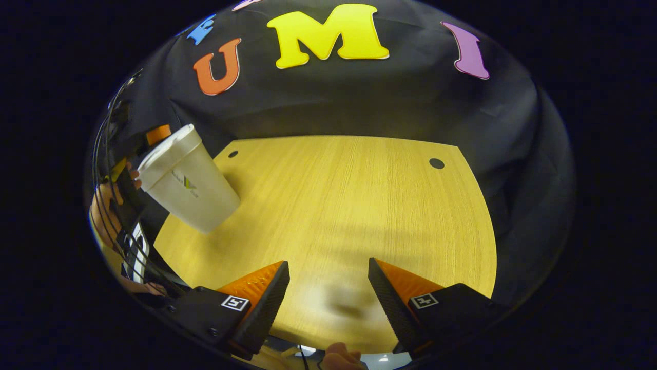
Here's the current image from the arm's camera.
The distance of the spot at [336, 105] from the wood-grain desk @ [349, 205] is about 15 inches.
From the spot at [420, 280] to the spot at [397, 162] it is 17 inches.
The wood-grain desk @ [349, 205] sits 15 inches from the camera.
The Euclidean distance from the spot at [379, 95] to the spot at [295, 287] measures 24 inches.
Between the spot at [295, 287] and the spot at [336, 105], the lens is nearest to the spot at [295, 287].
From the viewpoint of this photo, the spot at [359, 232] is 13 inches away.
Between the spot at [420, 280] and the spot at [379, 95], the one that comes first in depth is the spot at [420, 280].
